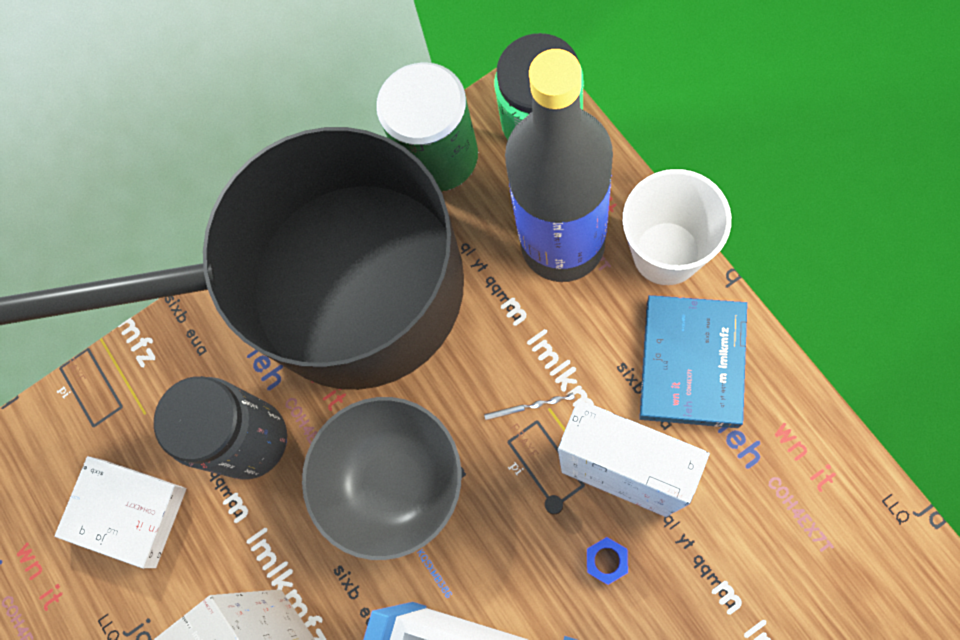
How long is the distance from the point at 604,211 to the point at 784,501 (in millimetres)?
282

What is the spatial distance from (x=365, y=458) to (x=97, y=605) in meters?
0.261

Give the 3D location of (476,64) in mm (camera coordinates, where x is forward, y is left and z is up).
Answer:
(1854, 7, 505)

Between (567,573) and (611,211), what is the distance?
31.8cm

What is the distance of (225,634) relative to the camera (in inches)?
24.72

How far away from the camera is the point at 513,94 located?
0.778 m

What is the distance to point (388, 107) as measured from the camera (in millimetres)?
770

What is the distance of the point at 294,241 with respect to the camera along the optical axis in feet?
2.832

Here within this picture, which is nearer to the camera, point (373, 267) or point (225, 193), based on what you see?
point (225, 193)

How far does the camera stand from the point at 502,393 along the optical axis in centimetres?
81.2

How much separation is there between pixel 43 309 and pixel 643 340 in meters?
0.488

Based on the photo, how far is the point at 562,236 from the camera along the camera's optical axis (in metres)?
0.716

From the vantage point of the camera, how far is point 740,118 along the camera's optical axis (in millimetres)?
1770

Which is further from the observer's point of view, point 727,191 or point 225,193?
point 727,191

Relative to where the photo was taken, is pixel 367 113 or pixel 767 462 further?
pixel 367 113

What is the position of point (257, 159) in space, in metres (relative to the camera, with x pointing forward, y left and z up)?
(0.768, 0.182, 0.131)

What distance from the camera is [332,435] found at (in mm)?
783
